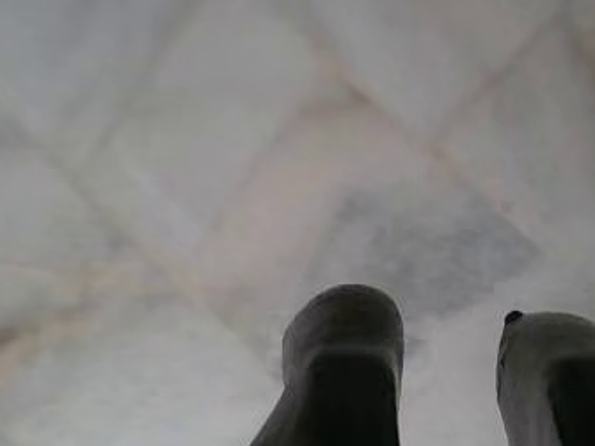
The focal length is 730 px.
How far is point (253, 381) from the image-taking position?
0.678 m

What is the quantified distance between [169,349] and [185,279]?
2.68 inches

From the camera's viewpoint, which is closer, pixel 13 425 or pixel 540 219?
pixel 540 219

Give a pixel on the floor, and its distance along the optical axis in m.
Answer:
(166,95), 0.726 m

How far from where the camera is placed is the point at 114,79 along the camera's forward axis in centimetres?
75.1

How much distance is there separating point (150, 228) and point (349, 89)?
233 millimetres

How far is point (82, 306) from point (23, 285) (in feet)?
0.228

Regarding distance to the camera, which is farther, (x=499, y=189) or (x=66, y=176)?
(x=66, y=176)

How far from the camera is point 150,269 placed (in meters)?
0.716

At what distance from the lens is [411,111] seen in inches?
25.72

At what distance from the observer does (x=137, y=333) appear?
71.6cm

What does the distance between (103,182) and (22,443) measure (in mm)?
273

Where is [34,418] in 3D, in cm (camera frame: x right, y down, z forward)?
(-25.8, 19.4, 74.3)

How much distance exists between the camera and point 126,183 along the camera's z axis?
28.78 inches

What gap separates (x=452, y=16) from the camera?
0.649 meters

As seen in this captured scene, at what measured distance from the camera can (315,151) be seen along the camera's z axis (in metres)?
0.675

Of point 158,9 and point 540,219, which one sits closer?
point 540,219

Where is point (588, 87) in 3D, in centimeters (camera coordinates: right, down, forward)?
(25.5, -11.9, 61.1)
